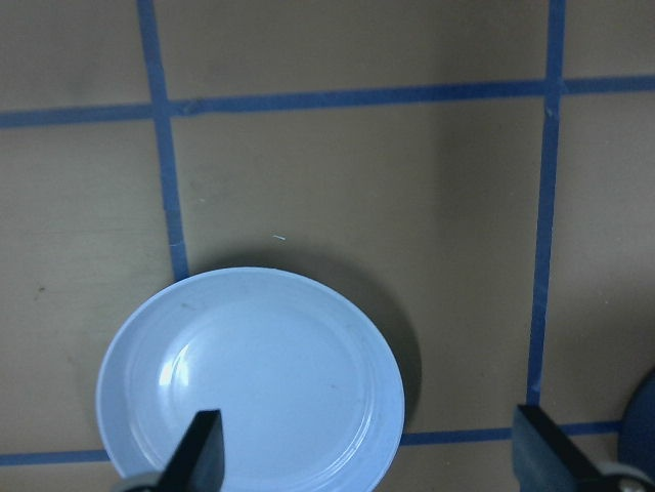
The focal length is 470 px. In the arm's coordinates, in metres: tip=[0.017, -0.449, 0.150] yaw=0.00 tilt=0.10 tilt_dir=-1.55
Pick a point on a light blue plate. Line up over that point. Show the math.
Light blue plate: pixel (264, 345)
Spot straight below the gripper: (349, 299)
Error right in the image ≈ -0.057 m
Error up in the image ≈ -0.039 m
Image right, in the arm's axes = (cos(yaw), sin(yaw)) = (cos(0.00), sin(0.00)) = (1.000, 0.000)
Image up, in the arm's axes = (-sin(yaw), cos(yaw)) = (0.000, 1.000)
Move = error right × image right + error up × image up = -0.057 × (1.000, 0.000) + (-0.039) × (0.000, 1.000) = (-0.057, -0.039) m
Target = tip + move = (0.017, -0.449) + (-0.057, -0.039) = (-0.040, -0.488) m
Length of the move = √((-0.057)² + (-0.039)²) = 0.069 m
Lined up before moving (within 0.02 m)? 0.069 ≥ 0.02, so no
